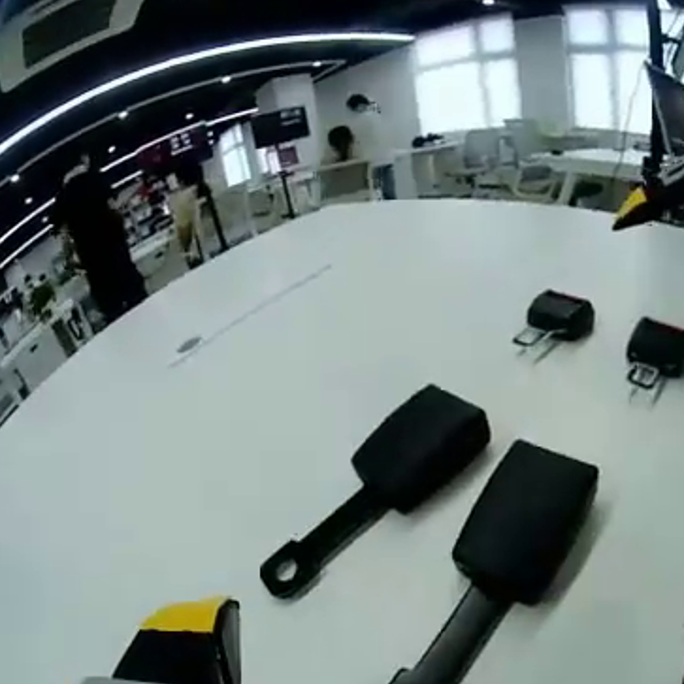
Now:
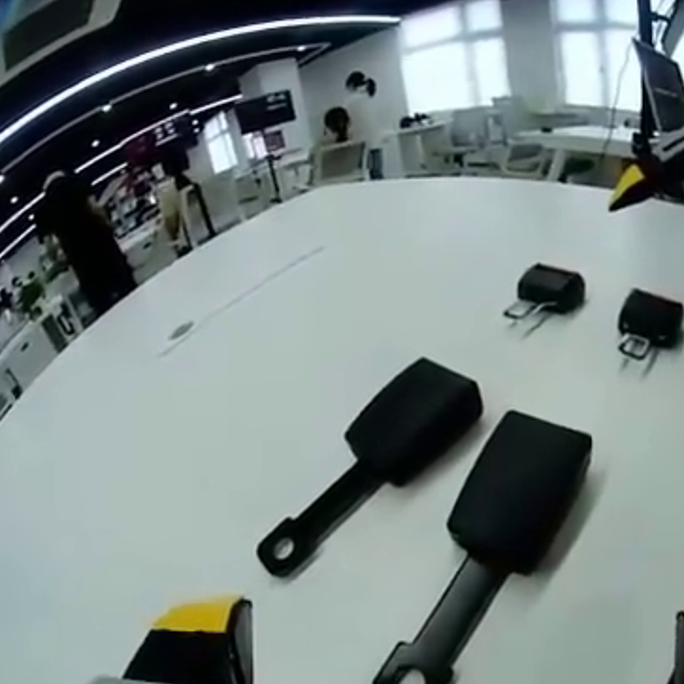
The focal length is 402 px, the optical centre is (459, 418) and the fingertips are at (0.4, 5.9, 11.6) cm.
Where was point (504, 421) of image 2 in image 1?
[511, 450]
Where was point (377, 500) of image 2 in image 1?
[382, 525]
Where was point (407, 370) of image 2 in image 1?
[415, 396]
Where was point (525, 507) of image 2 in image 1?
[531, 538]
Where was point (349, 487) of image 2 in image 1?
[354, 511]
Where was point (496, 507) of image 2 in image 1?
[502, 537]
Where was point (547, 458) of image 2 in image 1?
[553, 489]
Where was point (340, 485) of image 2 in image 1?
[345, 509]
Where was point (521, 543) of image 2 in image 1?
[525, 573]
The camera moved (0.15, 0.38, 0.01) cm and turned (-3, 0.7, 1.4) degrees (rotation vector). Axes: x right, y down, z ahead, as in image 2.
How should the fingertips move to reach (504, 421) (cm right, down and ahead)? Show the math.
Same point in image 1: (511, 450)
Lens distortion: small
Without the rotation = (511, 450) rotated by (3, -0.7, -1.4) degrees = (506, 428)
Parallax in y = 428 - 421 = 7 px, too small to triangulate
Depth by eye ≈ 21.4 cm
Right of the camera = (x - centre x) · depth / focal length = (504 - 459) · 21.4 / 402 = 2.4 cm
Down from the camera = (y - centre y) · depth / focal length = (421 - 418) · 21.4 / 402 = 0.2 cm
Offset = (right, down, depth) - fingertips = (2.4, 0.2, 21.4) - (0.4, 5.9, 11.6) = (2.0, -5.7, 9.8) cm
Between the fingers? no
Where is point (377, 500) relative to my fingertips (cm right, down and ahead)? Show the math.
Same point in image 1: (382, 525)
Lens distortion: small
Without the rotation = (382, 525) rotated by (3, -0.7, -1.4) degrees = (380, 505)
Parallax in y = 505 - 500 = 5 px, too small to triangulate
Depth by eye ≈ 22.7 cm
Right of the camera = (x - centre x) · depth / focal length = (377 - 459) · 22.7 / 402 = -4.6 cm
Down from the camera = (y - centre y) · depth / focal length = (500 - 418) · 22.7 / 402 = 4.6 cm
Offset = (right, down, depth) - fingertips = (-4.6, 4.6, 22.7) - (0.4, 5.9, 11.6) = (-5.0, -1.3, 11.1) cm
Between the fingers? no
